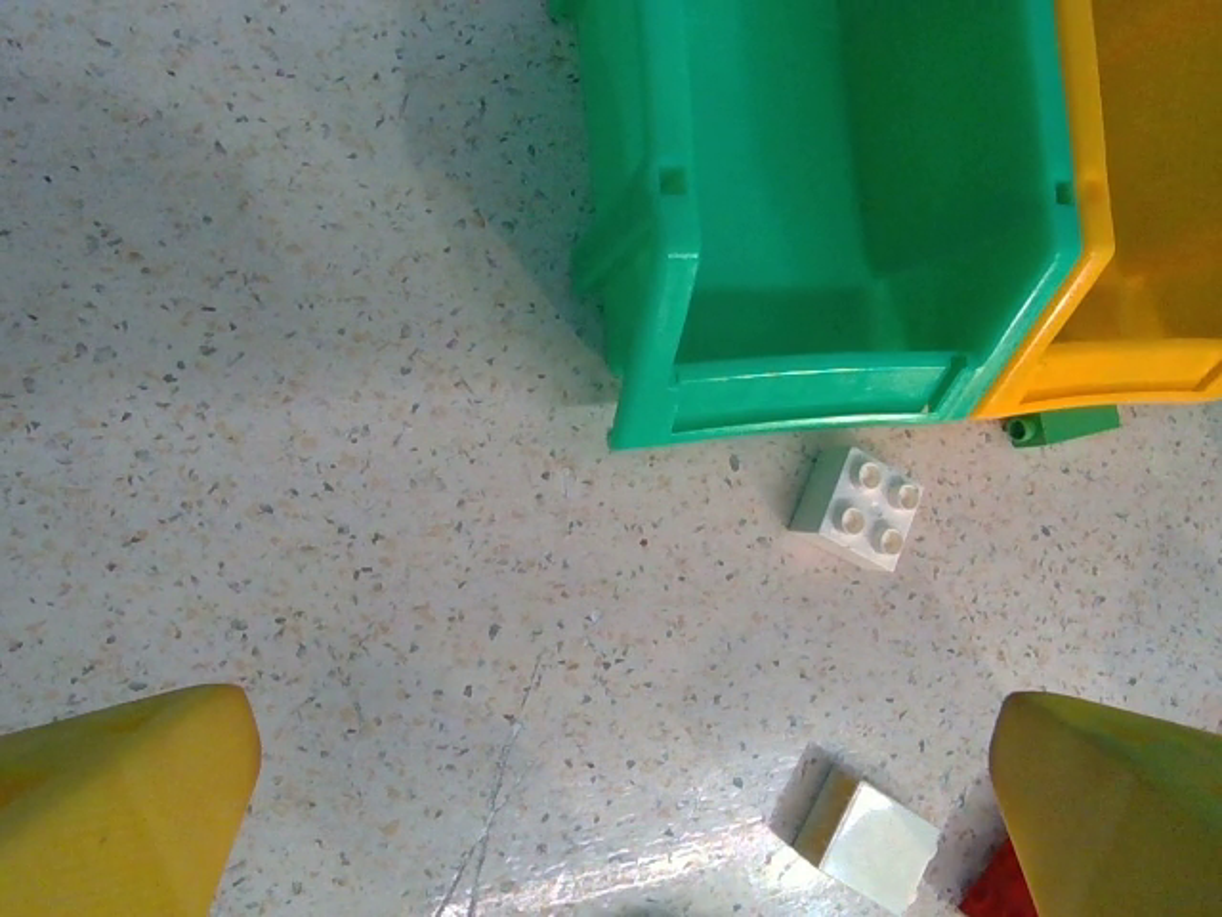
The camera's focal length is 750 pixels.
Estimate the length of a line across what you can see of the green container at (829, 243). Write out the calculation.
Actual size ≈ 12.9 cm
Edge pixels: (597, 223), (1073, 188)
Size in the image = √((1073 - 597)² + (223 - 188)²) = 477 px
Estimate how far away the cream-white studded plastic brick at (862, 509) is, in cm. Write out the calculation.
Actual size ≈ 3.7 cm
Edge pixels: (808, 482), (908, 532)
Size in the image = √((908 - 808)² + (532 - 482)²) = 112 px
Depth = focal length · actual size / size in the image = 750 · 3.7 / 112 = 24.8 cm
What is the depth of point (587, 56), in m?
0.23
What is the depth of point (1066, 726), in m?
0.08
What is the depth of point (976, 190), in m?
0.22
